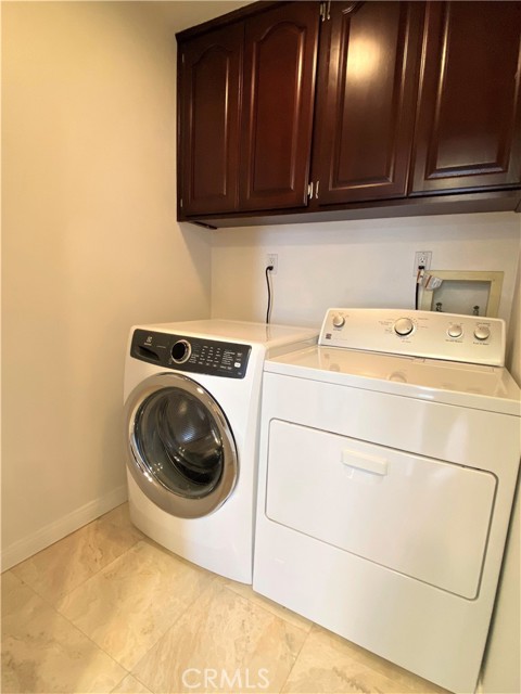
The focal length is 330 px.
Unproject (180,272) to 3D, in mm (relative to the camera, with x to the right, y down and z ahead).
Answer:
(-469, -437, 1956)

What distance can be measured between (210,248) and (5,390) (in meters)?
1.36

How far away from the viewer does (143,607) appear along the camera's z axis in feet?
3.94

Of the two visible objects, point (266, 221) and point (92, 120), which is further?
point (266, 221)

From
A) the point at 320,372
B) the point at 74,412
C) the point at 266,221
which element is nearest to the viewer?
the point at 320,372

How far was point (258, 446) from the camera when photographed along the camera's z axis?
115 cm

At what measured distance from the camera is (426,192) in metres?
1.24

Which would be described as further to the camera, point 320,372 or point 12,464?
point 12,464

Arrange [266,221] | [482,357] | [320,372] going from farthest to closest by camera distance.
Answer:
[266,221]
[482,357]
[320,372]

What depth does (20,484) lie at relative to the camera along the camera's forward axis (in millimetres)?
1349

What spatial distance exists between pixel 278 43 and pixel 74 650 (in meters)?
2.39

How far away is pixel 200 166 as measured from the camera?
1732 mm

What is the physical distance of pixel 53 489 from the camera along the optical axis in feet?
4.83

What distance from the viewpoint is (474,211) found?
4.61 ft

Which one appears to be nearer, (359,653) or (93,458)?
(359,653)

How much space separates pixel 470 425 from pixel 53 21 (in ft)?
6.46

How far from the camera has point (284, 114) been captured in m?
1.45

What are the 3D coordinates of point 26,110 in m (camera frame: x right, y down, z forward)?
(-0.85, -0.86, 1.21)

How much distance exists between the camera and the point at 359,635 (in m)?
1.05

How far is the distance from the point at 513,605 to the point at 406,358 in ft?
2.49

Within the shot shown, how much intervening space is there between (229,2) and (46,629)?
2536 mm

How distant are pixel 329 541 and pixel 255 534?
28 centimetres

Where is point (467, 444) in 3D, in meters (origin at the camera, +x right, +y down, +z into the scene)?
(0.52, 0.24, 0.84)
